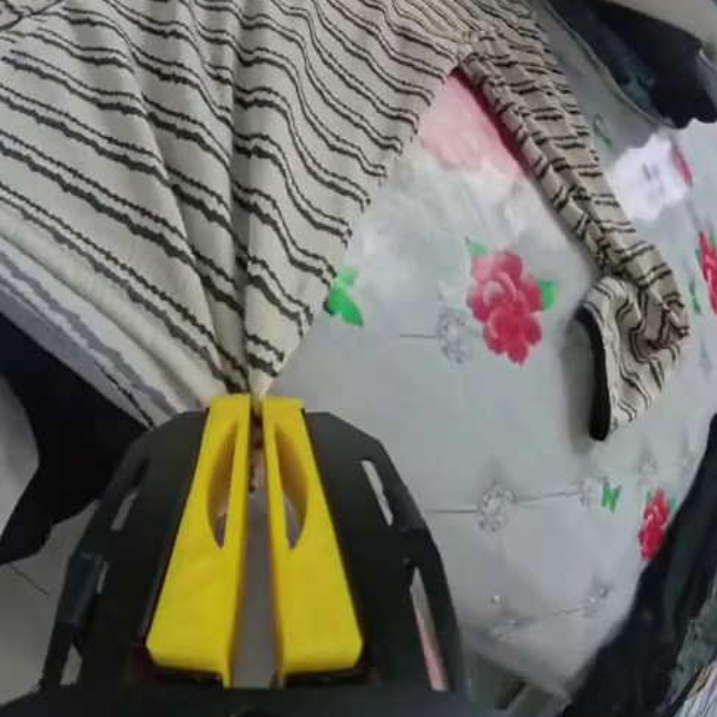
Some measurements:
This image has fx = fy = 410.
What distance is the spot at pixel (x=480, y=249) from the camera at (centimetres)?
42.2 cm
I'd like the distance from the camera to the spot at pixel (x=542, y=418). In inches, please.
16.9 in
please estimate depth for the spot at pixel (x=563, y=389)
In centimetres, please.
45.0 cm
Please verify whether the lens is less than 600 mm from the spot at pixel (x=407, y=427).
Yes
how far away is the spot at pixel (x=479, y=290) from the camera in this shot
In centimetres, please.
41.3 cm
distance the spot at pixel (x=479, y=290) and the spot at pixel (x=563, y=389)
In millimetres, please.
150 mm
